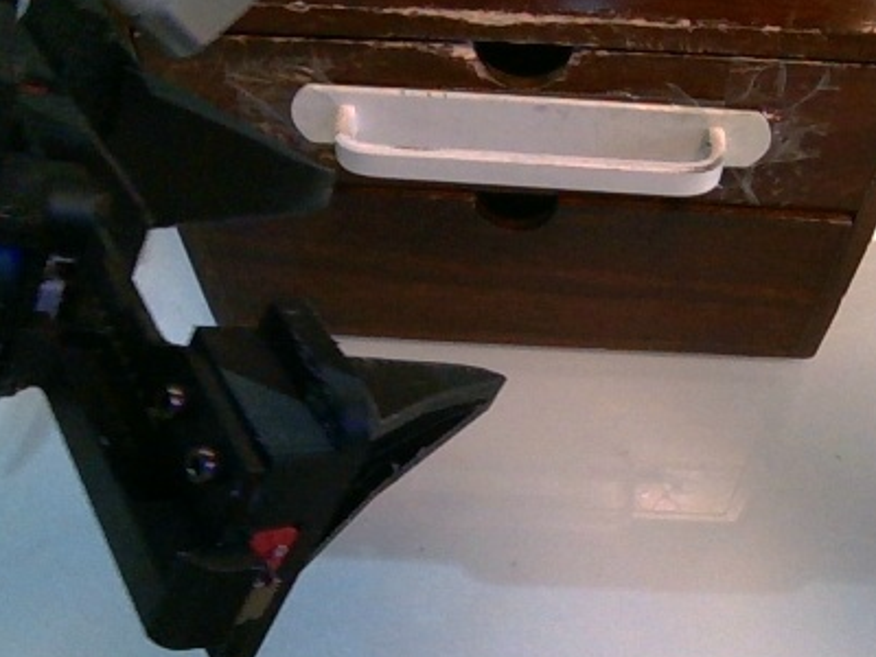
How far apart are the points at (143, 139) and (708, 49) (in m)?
0.23
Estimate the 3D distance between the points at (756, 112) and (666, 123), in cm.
3.9
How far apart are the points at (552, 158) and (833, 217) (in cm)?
14.4
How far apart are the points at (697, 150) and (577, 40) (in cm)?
7.0
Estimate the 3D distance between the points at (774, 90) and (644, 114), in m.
0.06
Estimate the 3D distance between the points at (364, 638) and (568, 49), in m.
0.29
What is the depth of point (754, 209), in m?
0.42
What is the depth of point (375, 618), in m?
0.41
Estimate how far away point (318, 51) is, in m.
0.36
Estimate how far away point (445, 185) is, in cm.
41.7
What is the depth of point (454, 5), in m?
0.35
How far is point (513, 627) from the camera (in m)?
0.41
